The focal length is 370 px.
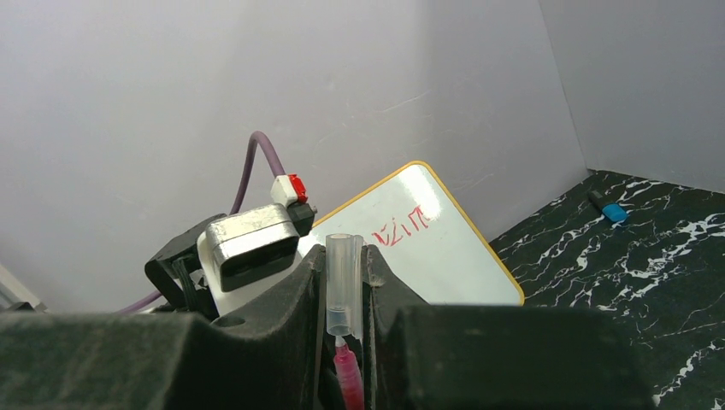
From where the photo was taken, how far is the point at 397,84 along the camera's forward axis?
2.134 ft

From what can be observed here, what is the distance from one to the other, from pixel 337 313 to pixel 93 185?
1.953ft

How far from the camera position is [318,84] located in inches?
24.17

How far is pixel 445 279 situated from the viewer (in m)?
0.546

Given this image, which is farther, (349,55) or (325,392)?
(349,55)

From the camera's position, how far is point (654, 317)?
455 mm

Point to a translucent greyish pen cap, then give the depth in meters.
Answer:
(344, 282), 0.137 meters

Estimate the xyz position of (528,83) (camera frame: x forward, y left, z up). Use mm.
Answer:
(722, -325, 246)

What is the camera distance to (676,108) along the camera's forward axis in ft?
1.876

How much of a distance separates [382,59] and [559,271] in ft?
1.498

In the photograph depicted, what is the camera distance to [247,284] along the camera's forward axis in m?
0.207

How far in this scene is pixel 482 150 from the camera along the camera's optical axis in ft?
2.398

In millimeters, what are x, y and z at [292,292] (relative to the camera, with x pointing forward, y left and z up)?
(93, 18, -21)

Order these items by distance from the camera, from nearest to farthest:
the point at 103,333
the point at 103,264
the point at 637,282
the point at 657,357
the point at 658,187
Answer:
the point at 103,333, the point at 657,357, the point at 637,282, the point at 103,264, the point at 658,187

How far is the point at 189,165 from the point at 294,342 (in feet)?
1.956

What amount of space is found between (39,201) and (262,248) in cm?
57.4

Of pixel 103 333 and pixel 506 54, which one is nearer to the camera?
pixel 103 333

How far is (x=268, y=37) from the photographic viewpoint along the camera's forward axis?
1.890ft
